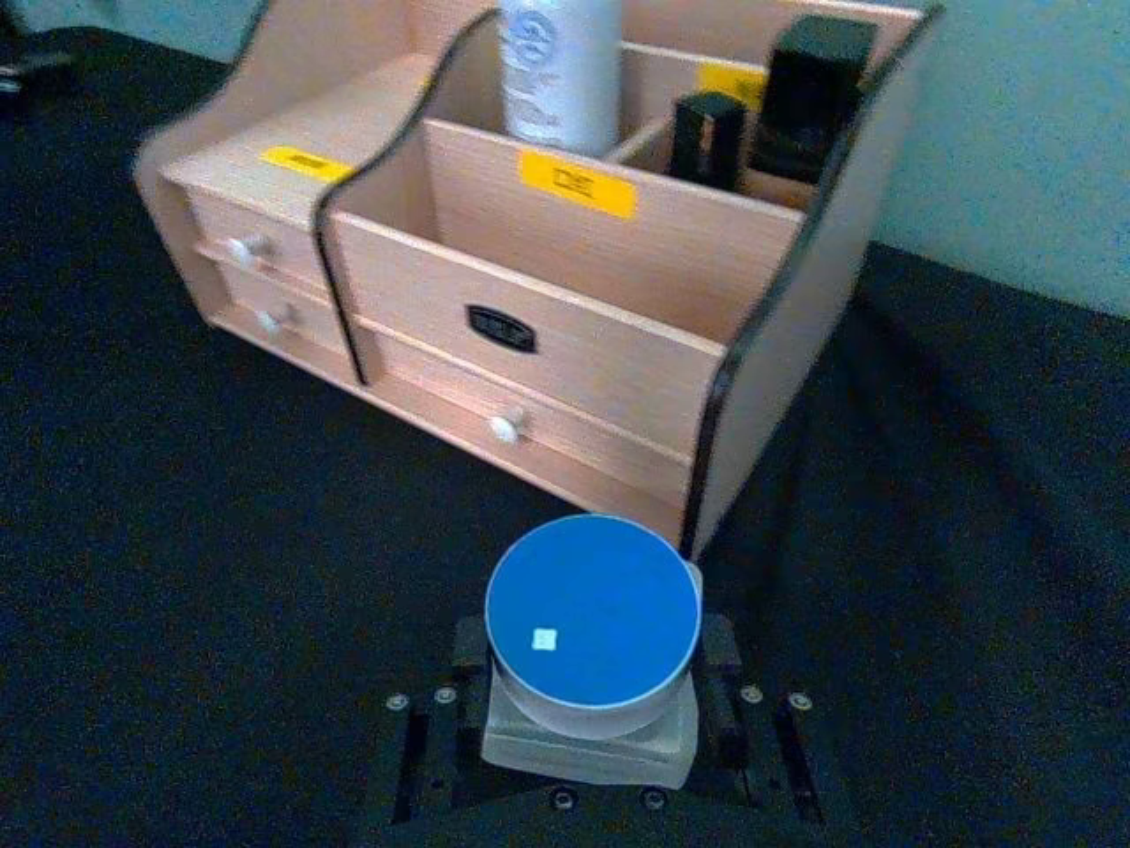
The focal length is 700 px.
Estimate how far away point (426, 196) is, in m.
0.299
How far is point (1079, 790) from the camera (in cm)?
19.7
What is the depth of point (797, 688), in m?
0.219
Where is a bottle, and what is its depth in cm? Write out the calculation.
Position in the image: (558, 43)
Endpoints: (504, 78), (620, 78)
Apparent span = 620 − 504 = 116 px
Actual span ≈ 4.3 cm
Depth = focal length × actual span ÷ apparent span = 700 × 4.3 ÷ 116 = 25.9 cm
